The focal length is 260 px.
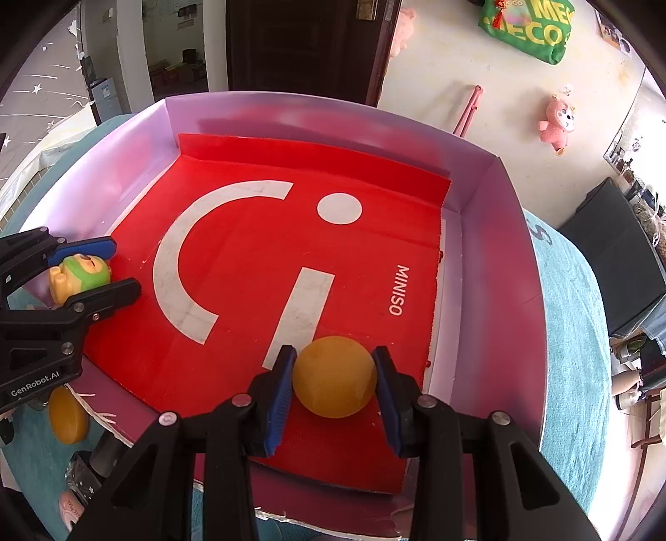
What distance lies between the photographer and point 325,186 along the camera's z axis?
186 millimetres

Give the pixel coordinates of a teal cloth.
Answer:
(570, 333)

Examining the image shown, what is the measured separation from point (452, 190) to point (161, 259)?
220mm

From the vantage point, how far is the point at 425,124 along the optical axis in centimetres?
14.2

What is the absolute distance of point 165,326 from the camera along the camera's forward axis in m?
0.123

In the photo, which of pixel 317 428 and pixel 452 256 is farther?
pixel 452 256

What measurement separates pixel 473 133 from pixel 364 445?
1.162m

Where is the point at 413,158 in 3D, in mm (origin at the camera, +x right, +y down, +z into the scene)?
(60, -97, 166)

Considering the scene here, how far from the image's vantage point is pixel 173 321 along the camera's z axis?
125 mm

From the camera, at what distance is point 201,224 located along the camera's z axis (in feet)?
0.531

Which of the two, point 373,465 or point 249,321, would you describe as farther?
point 249,321

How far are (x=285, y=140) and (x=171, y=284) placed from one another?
135 millimetres

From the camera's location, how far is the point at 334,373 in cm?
10.3

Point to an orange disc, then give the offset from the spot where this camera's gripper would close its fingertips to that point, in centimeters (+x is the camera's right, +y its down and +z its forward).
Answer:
(335, 382), offset (0.0, 0.3, -2.8)

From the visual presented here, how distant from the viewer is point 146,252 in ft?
0.480

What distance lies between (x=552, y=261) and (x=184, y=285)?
0.322 meters

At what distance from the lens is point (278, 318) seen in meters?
0.135

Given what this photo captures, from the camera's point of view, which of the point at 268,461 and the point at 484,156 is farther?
the point at 484,156

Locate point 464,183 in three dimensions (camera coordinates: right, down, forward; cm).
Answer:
(10.1, -8.1, 16.6)
